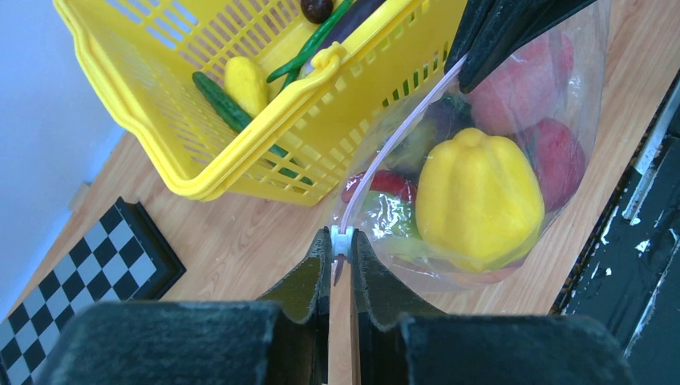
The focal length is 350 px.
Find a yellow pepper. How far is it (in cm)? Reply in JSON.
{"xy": [480, 212], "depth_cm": 19.8}
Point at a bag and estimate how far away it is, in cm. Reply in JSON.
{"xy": [473, 158], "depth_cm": 19.7}
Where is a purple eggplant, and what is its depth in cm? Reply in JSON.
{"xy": [336, 34], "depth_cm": 48.2}
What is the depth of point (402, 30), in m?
0.28
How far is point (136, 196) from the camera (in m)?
0.58
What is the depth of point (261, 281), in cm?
47.8
